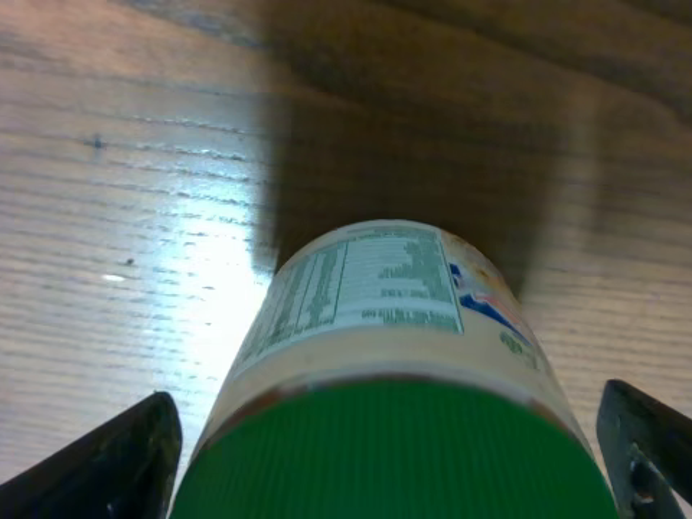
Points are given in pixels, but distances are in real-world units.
Between pixel [607, 206] and pixel [427, 326], how far is it?

6.9 centimeters

Pick the nearer of pixel [156, 316] and pixel [427, 326].

Pixel [427, 326]

Please report the distance between the lens and pixel [457, 224].

11.5 centimeters

Which is the closer of the two, pixel [121, 371] or pixel [173, 473]?

Pixel [173, 473]

need distance pixel [121, 371] to pixel [173, 473]

5.9 centimeters

